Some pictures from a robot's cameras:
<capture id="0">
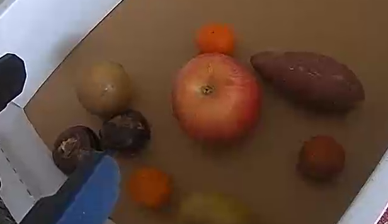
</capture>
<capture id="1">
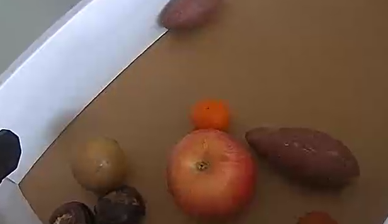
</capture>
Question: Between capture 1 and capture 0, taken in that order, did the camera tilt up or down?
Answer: down

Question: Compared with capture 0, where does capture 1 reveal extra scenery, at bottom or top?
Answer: top

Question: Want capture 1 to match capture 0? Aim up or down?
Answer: down

